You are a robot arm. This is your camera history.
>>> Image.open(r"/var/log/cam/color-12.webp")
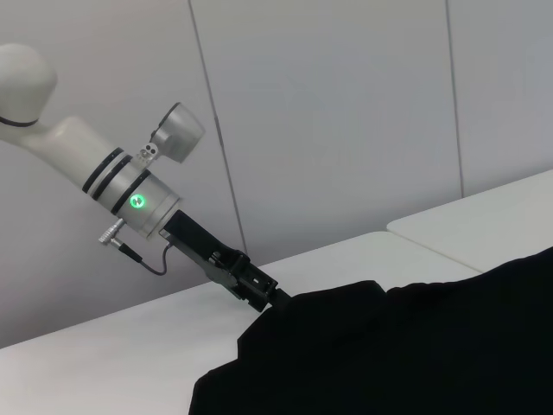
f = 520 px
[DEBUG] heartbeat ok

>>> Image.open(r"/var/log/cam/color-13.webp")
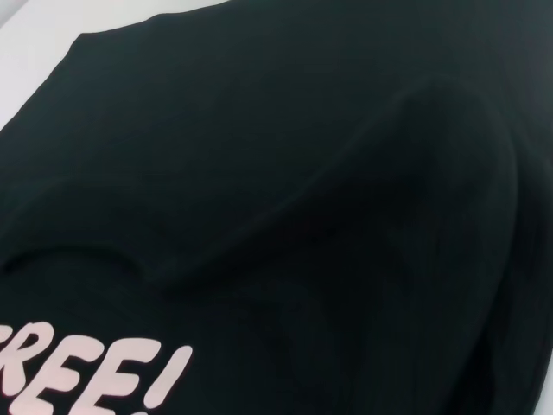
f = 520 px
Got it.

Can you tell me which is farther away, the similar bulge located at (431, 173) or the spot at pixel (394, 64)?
The spot at pixel (394, 64)
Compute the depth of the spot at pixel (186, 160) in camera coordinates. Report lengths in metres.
0.399 m
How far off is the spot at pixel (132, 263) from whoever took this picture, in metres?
0.338 m
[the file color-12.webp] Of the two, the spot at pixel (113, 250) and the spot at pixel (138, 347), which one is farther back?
The spot at pixel (113, 250)
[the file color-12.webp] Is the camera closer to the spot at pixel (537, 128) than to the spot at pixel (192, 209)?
No
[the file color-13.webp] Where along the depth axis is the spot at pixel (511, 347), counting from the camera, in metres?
0.221 m
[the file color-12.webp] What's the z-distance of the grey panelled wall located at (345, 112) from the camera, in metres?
0.830 m
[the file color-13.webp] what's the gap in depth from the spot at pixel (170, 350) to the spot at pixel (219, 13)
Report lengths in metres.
0.283 m
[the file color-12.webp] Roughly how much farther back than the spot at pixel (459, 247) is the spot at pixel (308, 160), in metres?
0.120 m
